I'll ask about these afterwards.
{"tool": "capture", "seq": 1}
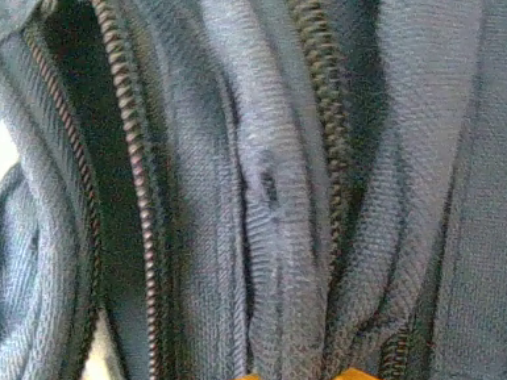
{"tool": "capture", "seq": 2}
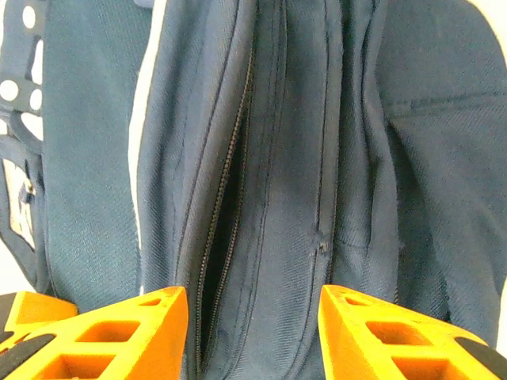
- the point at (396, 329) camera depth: 7 cm.
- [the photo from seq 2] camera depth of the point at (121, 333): 7 cm.
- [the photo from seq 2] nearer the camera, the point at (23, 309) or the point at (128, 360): The point at (128, 360).
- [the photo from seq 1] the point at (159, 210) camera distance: 9 cm.
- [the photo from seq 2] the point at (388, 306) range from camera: 8 cm.
